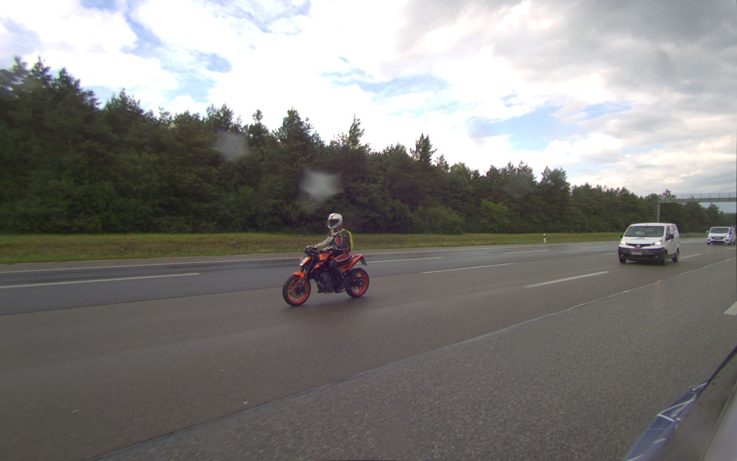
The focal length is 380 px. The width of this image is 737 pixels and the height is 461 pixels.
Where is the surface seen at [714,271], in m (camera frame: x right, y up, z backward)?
(12.64, -1.56, -13.73)

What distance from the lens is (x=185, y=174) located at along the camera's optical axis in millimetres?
26938

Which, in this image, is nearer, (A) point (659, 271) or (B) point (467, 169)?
(A) point (659, 271)

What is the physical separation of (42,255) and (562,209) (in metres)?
69.4

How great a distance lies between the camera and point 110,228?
2398cm

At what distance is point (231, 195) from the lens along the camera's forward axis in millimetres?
30954

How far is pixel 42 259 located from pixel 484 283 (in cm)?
1682

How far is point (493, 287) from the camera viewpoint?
9.23m

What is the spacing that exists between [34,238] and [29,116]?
1076cm

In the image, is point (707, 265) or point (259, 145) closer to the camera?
point (707, 265)

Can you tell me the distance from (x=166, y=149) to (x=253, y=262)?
20.1 m

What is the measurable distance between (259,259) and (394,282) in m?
8.37

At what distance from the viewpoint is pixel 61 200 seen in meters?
22.6

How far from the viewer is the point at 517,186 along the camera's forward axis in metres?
61.9

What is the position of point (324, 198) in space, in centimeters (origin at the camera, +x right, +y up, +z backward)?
(-350, 238, -3412)

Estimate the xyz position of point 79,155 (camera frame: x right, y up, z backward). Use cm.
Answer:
(-1747, 417, -2342)

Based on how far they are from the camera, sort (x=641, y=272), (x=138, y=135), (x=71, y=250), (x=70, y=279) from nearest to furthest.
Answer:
(x=70, y=279), (x=641, y=272), (x=71, y=250), (x=138, y=135)

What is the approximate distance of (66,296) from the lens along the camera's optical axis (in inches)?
312

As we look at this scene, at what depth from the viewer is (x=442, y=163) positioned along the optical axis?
6175 cm

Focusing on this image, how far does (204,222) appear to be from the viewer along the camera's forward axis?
27.0 metres

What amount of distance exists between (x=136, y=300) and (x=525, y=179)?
207ft

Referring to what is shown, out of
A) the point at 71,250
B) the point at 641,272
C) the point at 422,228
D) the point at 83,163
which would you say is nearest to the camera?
the point at 641,272

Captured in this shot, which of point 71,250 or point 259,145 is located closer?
point 71,250
